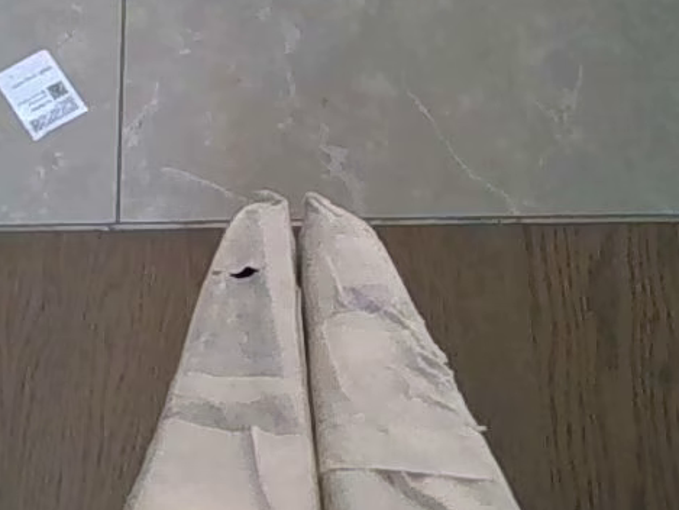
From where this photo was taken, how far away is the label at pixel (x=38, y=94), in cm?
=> Looks like 76.3cm.
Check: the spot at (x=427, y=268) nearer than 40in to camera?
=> Yes
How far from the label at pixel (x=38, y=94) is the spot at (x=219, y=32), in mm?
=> My estimate is 164mm.
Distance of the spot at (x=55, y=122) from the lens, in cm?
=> 75.5cm from the camera.
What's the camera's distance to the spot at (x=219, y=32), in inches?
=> About 31.8in.
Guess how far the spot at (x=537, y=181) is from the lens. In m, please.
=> That's 0.789m.
